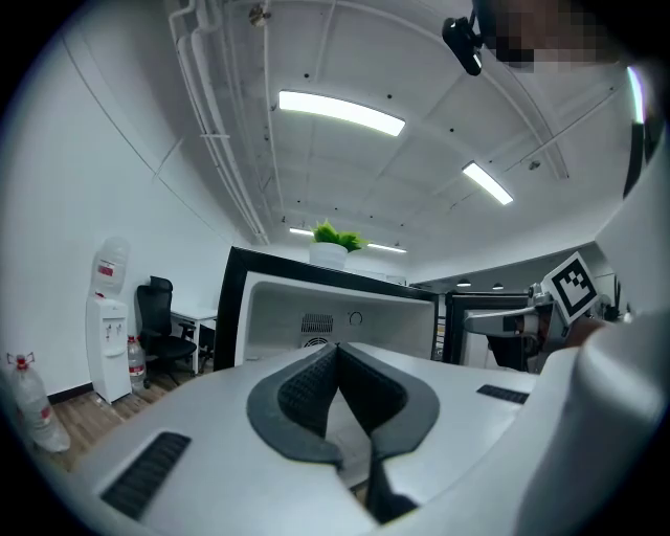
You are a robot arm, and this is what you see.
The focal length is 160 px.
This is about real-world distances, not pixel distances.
What's the distance between the spot at (343, 155) and the spot at (381, 162)? about 0.71 m
Where along the depth axis is the spot at (306, 148), counting from the camera? about 2.39 m
Farther one, the spot at (322, 182) or the spot at (381, 162)? the spot at (322, 182)
